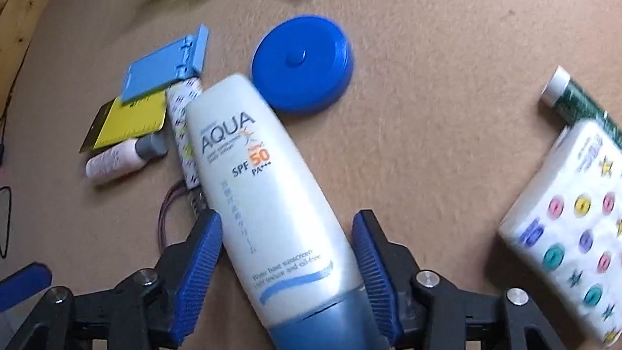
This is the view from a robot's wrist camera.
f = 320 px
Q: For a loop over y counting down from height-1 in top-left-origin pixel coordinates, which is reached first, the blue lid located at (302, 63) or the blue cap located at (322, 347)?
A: the blue cap
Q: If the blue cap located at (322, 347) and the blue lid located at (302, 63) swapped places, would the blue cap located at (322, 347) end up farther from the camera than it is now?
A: yes
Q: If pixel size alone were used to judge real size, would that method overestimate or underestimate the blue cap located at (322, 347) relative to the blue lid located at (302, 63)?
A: overestimate
